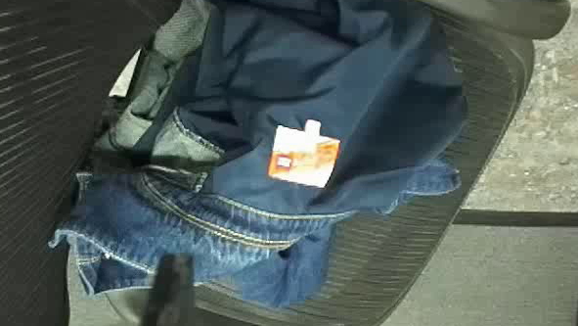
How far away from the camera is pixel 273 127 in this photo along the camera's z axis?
0.51 metres

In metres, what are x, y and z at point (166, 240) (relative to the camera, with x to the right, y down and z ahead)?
(-0.092, 0.058, 0.532)

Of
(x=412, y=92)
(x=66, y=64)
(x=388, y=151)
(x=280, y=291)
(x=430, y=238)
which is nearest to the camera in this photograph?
(x=66, y=64)

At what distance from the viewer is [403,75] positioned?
0.63 metres

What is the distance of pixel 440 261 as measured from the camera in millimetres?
1533

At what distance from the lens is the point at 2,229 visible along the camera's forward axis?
1.565 feet

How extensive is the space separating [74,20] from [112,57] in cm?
10.9

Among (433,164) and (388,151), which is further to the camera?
(433,164)

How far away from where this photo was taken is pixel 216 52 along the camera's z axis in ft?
1.99

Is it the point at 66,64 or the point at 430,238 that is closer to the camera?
the point at 66,64

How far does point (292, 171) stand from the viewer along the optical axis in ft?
1.66

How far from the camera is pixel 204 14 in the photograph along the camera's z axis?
67.5 centimetres

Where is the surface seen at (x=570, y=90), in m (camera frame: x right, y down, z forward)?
(0.528, -0.136, 1.394)

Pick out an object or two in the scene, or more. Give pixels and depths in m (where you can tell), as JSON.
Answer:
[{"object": "dark mesh chair", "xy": [427, 241]}, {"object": "coat", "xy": [340, 64], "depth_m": 0.534}]

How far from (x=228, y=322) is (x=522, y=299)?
3.011 ft

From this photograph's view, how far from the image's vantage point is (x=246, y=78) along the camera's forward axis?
1.810 feet

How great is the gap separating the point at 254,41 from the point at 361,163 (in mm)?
127

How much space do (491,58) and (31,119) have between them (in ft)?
1.80
